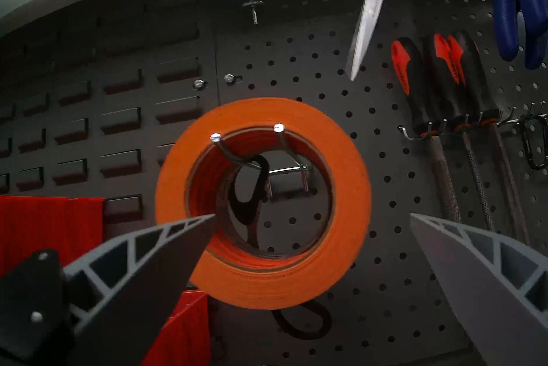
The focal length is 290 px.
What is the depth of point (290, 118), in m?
0.155
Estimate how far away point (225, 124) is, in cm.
15.6
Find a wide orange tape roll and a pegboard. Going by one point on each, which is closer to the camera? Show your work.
Wide orange tape roll: pixel (238, 276), depth ≈ 13.7 cm
Pegboard: pixel (392, 315), depth ≈ 25.7 cm
Depths: 13.7 < 25.7
Answer: wide orange tape roll
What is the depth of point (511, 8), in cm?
26.5
